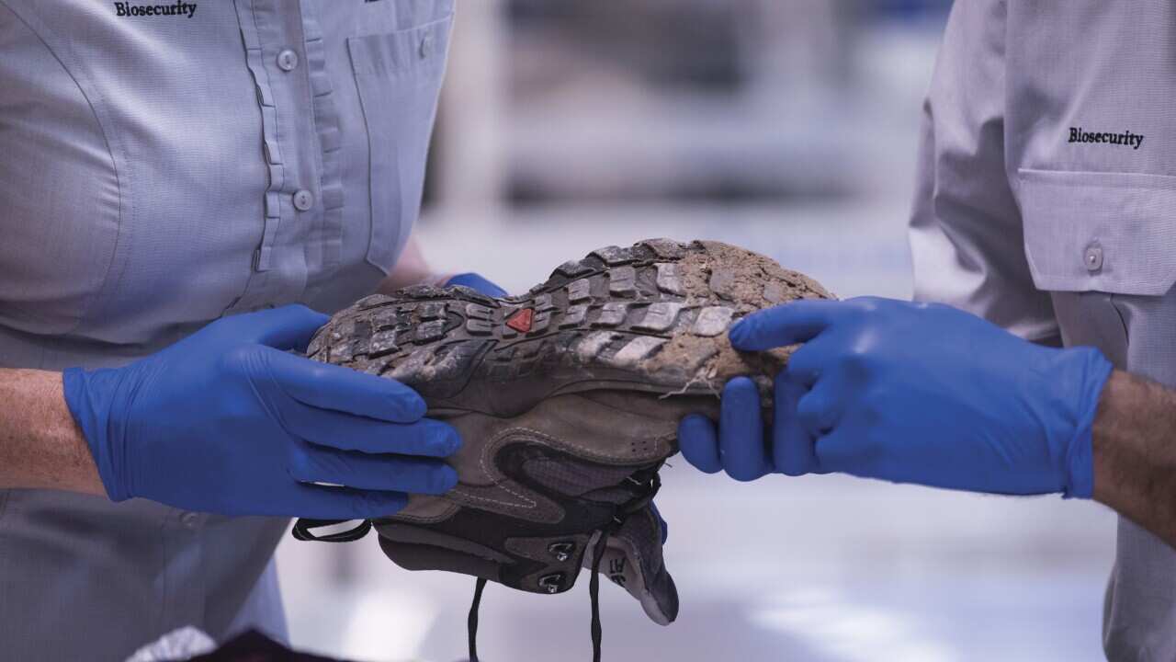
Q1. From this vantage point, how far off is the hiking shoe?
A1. 850 mm

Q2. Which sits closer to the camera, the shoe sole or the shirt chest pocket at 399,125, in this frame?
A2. the shoe sole

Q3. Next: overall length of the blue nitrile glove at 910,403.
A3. 202 mm

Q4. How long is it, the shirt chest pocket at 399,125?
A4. 152 mm

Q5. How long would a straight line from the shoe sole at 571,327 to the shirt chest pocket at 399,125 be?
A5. 246 mm

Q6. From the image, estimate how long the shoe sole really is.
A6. 274 mm

